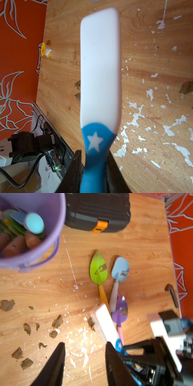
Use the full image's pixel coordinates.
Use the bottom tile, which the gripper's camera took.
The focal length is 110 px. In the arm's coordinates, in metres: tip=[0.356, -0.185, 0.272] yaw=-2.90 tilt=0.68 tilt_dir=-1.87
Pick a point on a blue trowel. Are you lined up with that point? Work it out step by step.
Blue trowel: at (119, 264)
Spot straight below the gripper: (50, 312)
Gap right in the image ≈ 0.254 m
Gap up in the image ≈ 0.162 m
Image right, in the arm's axes = (cos(yaw), sin(yaw)) = (cos(-2.90), sin(-2.90)) = (-0.971, -0.239)
Image up, in the arm's axes = (-sin(yaw), cos(yaw)) = (0.239, -0.971)
Move = gap right × image right + gap up × image up = 0.254 × (-0.971, -0.239) + 0.162 × (0.239, -0.971) = (-0.208, -0.218) m
New position = tip + move = (0.356, -0.185) + (-0.208, -0.218) = (0.148, -0.403) m
Length of the move = √((-0.208)² + (-0.218)²) = 0.301 m
Lined up (within 0.02 m)? 0.301 ≥ 0.02, so no
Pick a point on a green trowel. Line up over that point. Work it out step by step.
Green trowel: at (99, 268)
Spot straight below the gripper: (50, 312)
Gap right in the image ≈ 0.163 m
Gap up in the image ≈ 0.141 m
Image right, in the arm's axes = (cos(yaw), sin(yaw)) = (cos(-2.90), sin(-2.90)) = (-0.971, -0.239)
Image up, in the arm's axes = (-sin(yaw), cos(yaw)) = (0.239, -0.971)
Move = gap right × image right + gap up × image up = 0.163 × (-0.971, -0.239) + 0.141 × (0.239, -0.971) = (-0.125, -0.176) m
New position = tip + move = (0.356, -0.185) + (-0.125, -0.176) = (0.231, -0.361) m
Length of the move = √((-0.125)² + (-0.176)²) = 0.216 m
Lined up already (within 0.02 m)? 0.216 ≥ 0.02, so no
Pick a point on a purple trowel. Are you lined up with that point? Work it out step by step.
Purple trowel: at (120, 306)
Spot straight below the gripper: (50, 312)
Gap right in the image ≈ 0.256 m
Gap up in the image ≈ 0.010 m
Image right, in the arm's axes = (cos(yaw), sin(yaw)) = (cos(-2.90), sin(-2.90)) = (-0.971, -0.239)
Image up, in the arm's axes = (-sin(yaw), cos(yaw)) = (0.239, -0.971)
Move = gap right × image right + gap up × image up = 0.256 × (-0.971, -0.239) + 0.010 × (0.239, -0.971) = (-0.246, -0.071) m
New position = tip + move = (0.356, -0.185) + (-0.246, -0.071) = (0.110, -0.256) m
Length of the move = √((-0.246)² + (-0.071)²) = 0.256 m
Lined up (within 0.02 m)? 0.256 ≥ 0.02, so no
